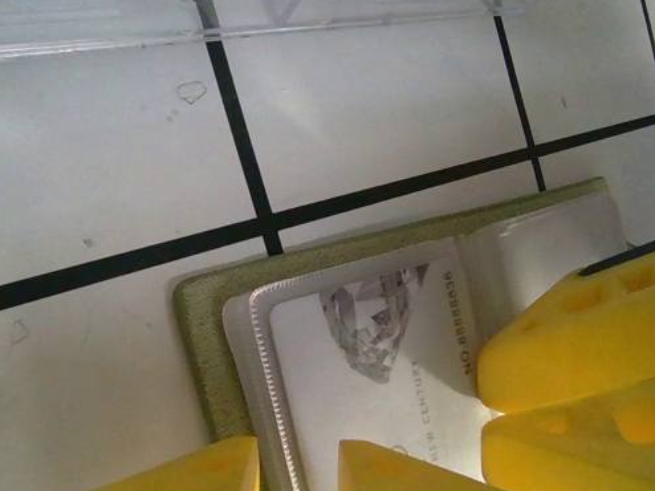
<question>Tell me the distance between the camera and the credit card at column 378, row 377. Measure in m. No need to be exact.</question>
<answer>0.11 m.</answer>
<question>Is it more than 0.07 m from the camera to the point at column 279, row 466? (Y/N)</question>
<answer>Y.</answer>
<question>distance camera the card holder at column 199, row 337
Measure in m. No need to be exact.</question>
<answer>0.10 m.</answer>
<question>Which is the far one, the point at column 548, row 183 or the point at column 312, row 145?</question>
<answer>The point at column 548, row 183.</answer>
